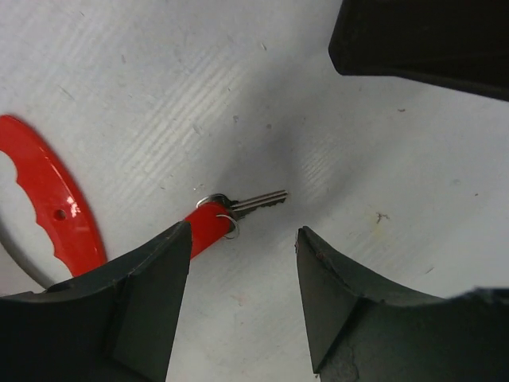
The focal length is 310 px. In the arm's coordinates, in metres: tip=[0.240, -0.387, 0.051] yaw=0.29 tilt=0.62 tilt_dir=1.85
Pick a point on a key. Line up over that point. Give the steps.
Key: pixel (213, 221)
Spot straight below the gripper: (244, 209)
Gap right in the image ≈ -0.017 m
Gap up in the image ≈ -0.005 m
Image right, in the arm's axes = (cos(yaw), sin(yaw)) = (cos(0.29), sin(0.29)) = (0.958, 0.286)
Image up, in the arm's axes = (-sin(yaw), cos(yaw)) = (-0.286, 0.958)
Move = gap right × image right + gap up × image up = -0.017 × (0.958, 0.286) + (-0.005) × (-0.286, 0.958) = (-0.015, -0.010) m
New position = tip + move = (0.240, -0.387) + (-0.015, -0.010) = (0.225, -0.397) m
Distance to move = √((-0.015)² + (-0.010)²) = 0.018 m
Lined up to begin with (within 0.02 m)? 0.018 < 0.02, so yes
